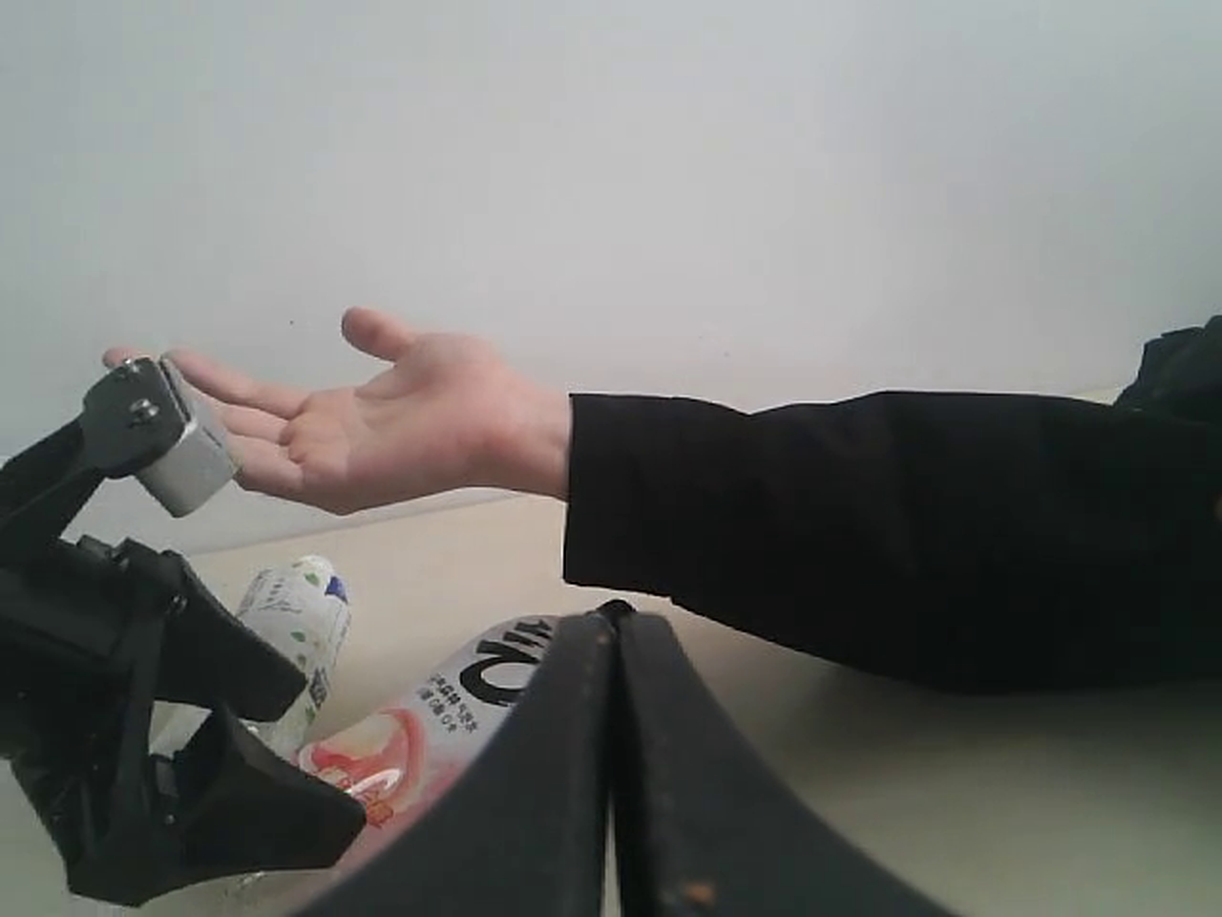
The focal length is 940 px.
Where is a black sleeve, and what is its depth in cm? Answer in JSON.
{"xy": [961, 543], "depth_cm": 33.4}
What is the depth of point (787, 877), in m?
0.07
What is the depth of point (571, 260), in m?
0.62
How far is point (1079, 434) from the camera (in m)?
0.34
